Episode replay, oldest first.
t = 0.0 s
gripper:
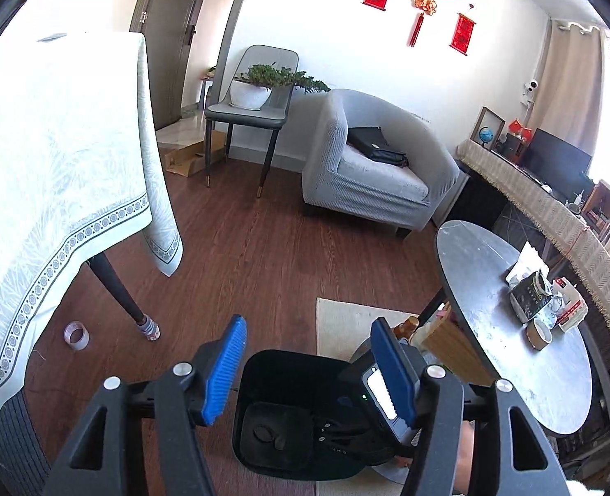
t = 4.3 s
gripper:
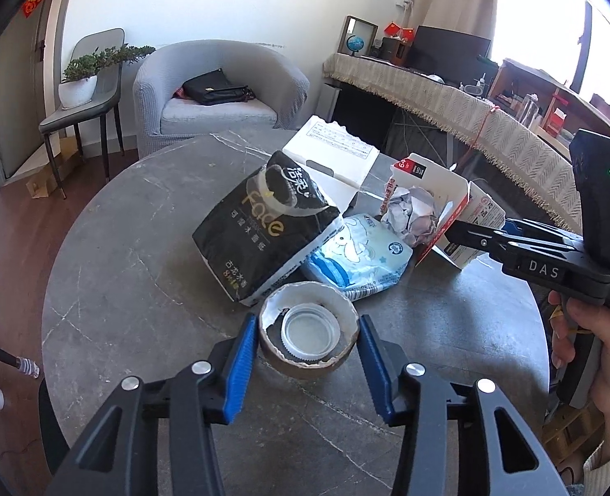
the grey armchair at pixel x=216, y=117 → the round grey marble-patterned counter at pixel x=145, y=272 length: 0.91m
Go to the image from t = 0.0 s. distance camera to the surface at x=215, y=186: 1.33m
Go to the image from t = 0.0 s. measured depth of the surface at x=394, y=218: 1.22m
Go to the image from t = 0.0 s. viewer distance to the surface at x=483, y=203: 1.47m
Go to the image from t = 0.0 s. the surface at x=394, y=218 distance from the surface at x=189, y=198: 1.05m
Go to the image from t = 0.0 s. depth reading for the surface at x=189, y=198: 1.18m
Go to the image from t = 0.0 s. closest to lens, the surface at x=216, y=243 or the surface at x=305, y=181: the surface at x=216, y=243
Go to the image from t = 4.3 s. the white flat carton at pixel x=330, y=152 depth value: 0.21m
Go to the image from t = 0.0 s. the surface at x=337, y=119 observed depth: 0.92m
